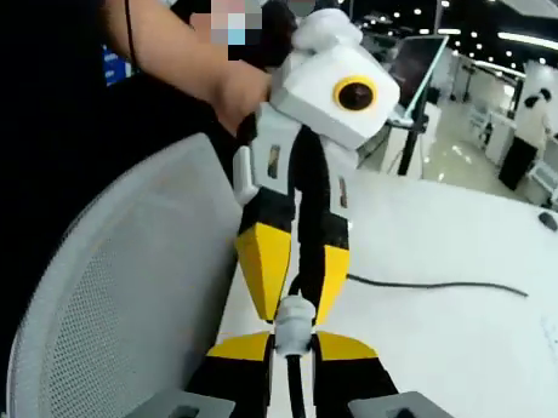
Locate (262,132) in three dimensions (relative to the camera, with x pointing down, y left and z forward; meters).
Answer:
(-0.046, 0.010, 0.150)

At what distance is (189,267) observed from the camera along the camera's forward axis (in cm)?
30.9

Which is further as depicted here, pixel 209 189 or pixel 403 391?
pixel 209 189

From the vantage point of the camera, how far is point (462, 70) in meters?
3.78

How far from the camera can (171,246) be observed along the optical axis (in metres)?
0.29

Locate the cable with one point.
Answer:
[299, 405]

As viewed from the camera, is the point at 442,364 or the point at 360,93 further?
the point at 442,364

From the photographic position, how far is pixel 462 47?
11.760 feet

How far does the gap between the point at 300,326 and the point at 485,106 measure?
5621 mm

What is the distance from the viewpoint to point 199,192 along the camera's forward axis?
354 mm

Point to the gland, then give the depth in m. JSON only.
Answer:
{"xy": [296, 319], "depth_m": 0.109}

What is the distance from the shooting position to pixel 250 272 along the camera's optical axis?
129 millimetres

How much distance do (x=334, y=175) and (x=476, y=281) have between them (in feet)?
1.30

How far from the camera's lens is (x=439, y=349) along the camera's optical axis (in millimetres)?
256

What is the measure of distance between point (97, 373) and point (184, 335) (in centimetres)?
12.9

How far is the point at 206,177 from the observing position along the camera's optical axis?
1.218 ft

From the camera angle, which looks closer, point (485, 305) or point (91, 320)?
point (91, 320)

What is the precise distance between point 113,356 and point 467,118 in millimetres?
5631

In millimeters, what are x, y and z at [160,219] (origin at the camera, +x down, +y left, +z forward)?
(13, 141, 284)
